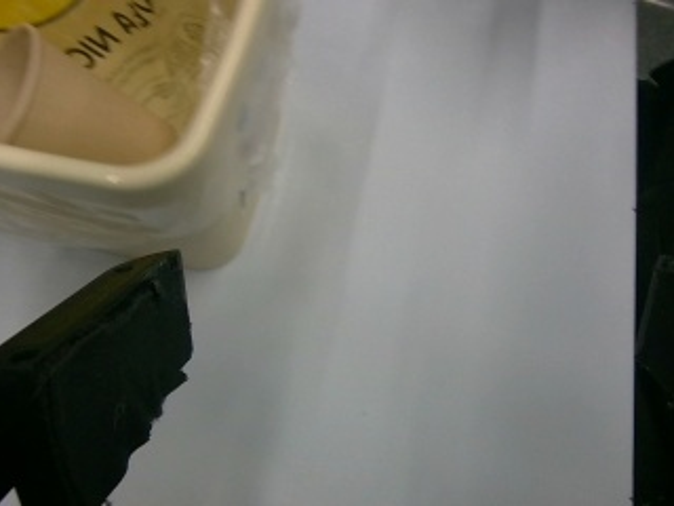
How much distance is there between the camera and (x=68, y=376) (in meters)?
0.06

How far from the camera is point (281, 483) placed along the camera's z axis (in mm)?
265

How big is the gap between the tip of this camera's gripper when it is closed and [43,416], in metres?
0.08

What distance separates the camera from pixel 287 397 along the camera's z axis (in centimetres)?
27.9

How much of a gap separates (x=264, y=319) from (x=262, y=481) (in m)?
0.09

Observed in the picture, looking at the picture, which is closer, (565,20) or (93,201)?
(93,201)

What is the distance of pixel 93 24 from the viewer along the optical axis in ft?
0.85

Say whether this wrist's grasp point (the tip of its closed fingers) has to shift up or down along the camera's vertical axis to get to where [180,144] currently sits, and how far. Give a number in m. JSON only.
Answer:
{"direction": "up", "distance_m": 0.045}

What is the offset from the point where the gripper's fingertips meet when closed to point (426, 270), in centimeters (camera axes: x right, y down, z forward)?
(4.3, 0.5, 19.2)

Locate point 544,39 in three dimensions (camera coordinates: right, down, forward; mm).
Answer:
(171, -176, 362)

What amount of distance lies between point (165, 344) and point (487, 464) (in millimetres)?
255

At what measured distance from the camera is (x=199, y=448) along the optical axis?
26.9 centimetres

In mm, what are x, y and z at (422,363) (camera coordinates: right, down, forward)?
(55, 70, 288)

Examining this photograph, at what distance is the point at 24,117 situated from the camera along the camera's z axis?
0.680ft

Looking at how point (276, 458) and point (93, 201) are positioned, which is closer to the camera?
point (93, 201)

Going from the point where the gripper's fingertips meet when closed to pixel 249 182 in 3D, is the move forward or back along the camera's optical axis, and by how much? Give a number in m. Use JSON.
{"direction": "forward", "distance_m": 0.154}

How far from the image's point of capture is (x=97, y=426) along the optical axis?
66mm

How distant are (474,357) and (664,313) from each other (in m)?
0.22

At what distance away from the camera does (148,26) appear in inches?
10.42

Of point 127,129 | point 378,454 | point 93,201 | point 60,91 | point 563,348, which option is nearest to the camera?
point 93,201

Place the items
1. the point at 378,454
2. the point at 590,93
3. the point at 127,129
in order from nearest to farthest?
the point at 127,129
the point at 378,454
the point at 590,93

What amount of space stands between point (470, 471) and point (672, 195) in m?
0.24

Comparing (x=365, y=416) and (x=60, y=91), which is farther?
(x=365, y=416)

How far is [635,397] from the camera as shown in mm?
289

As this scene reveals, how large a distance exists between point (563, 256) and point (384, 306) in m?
0.13

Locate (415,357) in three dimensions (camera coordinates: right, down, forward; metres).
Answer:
(0.051, 0.067, 0.289)

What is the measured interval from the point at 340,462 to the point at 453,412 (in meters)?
0.08
